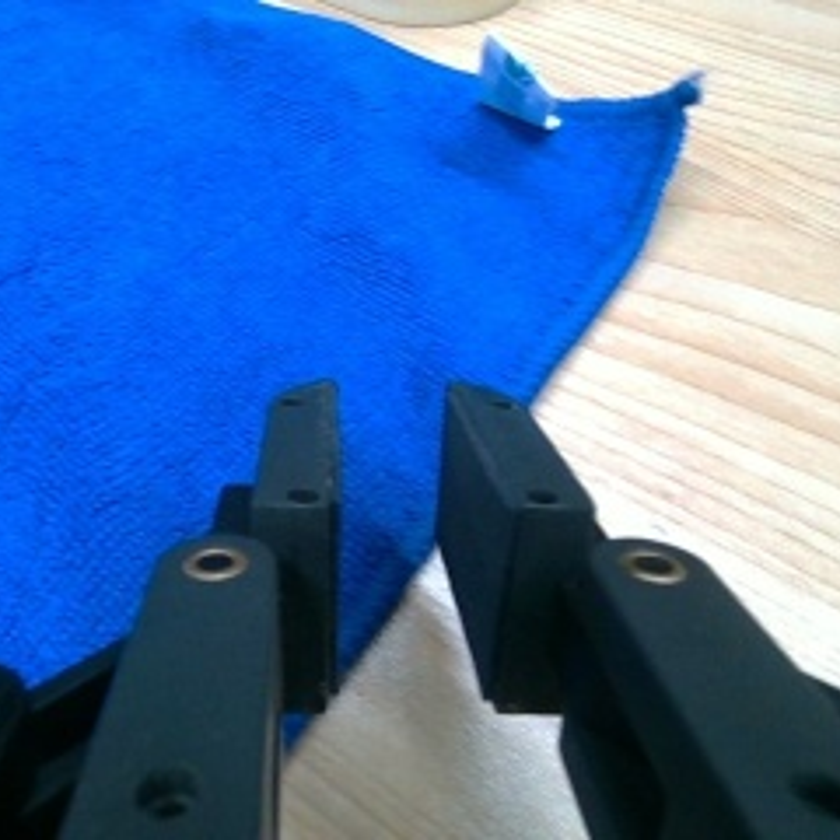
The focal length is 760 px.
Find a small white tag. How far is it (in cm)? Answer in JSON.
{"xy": [512, 85], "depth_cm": 17.7}
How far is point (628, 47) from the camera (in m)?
0.21
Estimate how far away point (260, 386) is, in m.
0.13
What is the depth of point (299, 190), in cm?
16.8
